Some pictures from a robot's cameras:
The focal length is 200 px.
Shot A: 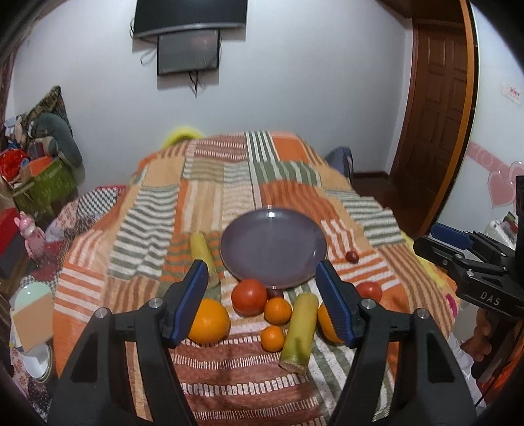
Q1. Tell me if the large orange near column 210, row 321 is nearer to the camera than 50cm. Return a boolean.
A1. true

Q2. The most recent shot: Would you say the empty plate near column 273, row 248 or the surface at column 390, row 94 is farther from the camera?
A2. surface at column 390, row 94

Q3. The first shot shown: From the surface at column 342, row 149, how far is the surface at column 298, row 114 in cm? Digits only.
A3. 45.2

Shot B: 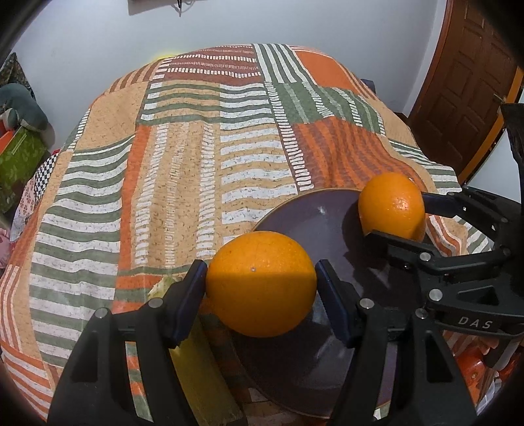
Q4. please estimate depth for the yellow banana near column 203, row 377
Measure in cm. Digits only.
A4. 8.7

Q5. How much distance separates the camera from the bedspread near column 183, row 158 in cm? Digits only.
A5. 20.9

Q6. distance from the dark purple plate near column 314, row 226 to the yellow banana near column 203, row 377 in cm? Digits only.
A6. 13.9

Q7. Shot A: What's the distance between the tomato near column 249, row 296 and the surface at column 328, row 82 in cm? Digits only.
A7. 164.3

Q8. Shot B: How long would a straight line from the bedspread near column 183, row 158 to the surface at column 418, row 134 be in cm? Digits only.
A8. 217.7

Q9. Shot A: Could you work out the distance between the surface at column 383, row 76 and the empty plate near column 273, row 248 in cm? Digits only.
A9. 201.9

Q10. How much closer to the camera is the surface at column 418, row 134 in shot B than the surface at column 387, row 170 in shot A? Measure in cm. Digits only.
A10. 56.8

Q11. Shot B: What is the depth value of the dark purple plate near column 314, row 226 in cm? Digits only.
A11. 16.0

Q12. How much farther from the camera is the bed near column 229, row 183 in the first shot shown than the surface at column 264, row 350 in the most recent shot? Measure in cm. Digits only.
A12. 43.6

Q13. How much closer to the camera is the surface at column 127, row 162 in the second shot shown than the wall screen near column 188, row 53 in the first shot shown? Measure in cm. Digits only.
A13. 67.8

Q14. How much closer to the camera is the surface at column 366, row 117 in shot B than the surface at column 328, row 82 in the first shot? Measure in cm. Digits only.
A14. 101.0

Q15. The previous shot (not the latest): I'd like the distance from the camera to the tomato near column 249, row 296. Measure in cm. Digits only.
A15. 24.2

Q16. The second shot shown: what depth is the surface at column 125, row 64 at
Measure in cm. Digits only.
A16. 65.4

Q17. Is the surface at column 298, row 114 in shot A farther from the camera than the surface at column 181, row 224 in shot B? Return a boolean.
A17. true

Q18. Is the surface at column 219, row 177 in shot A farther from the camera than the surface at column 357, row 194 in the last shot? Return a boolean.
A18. true

